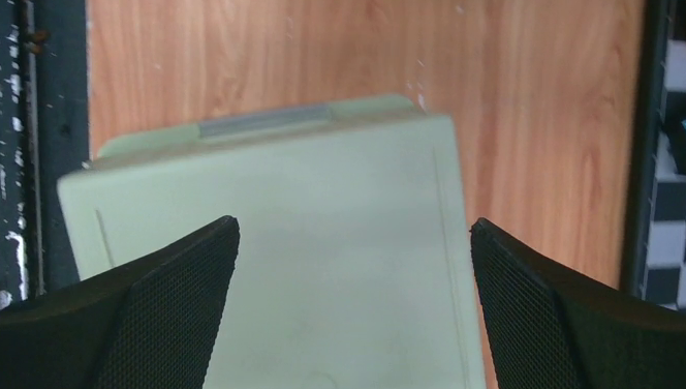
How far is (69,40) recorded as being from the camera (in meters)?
0.268

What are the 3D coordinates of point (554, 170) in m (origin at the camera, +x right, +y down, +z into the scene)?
(0.166, -0.019, 0.338)

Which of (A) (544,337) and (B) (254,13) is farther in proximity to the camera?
(B) (254,13)

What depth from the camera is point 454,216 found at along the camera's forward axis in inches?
9.39

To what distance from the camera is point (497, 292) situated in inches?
4.66

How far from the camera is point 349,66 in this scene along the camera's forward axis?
29.7cm

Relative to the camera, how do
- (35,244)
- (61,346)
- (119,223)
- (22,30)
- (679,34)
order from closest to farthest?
(61,346) → (119,223) → (22,30) → (35,244) → (679,34)

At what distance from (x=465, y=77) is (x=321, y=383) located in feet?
0.726

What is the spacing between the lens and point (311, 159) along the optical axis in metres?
0.219

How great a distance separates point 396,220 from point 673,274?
0.911ft

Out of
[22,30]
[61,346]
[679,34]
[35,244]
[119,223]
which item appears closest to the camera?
[61,346]

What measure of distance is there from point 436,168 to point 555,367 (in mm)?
157

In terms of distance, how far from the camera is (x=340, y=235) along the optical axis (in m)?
0.228

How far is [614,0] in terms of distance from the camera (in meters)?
0.324

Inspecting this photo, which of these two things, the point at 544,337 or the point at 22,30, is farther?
the point at 22,30

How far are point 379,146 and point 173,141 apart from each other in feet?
0.443

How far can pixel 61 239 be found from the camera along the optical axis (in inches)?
11.21

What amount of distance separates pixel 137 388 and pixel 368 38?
256 mm

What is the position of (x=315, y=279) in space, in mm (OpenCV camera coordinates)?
(-13, 43, 229)

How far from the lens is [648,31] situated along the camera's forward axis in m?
0.325

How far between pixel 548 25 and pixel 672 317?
30.7 cm

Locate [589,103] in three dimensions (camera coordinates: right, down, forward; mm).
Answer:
(195, -71, 335)

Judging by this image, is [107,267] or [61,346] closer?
[61,346]
